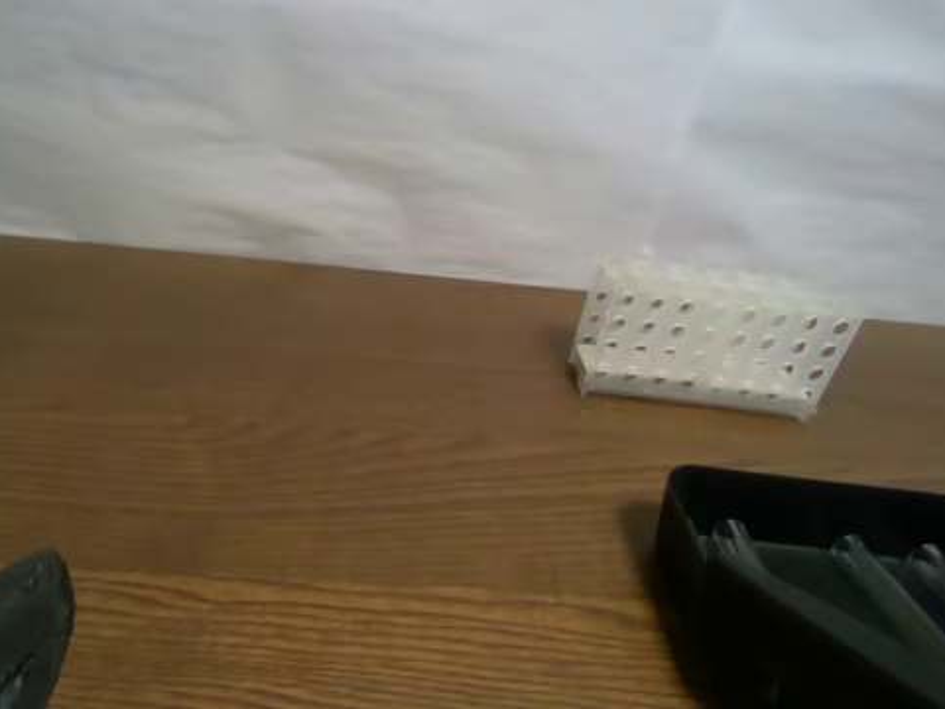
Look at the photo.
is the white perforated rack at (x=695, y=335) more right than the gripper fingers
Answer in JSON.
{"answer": true}
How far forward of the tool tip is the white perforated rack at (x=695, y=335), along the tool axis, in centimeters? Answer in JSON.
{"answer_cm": 36.0}
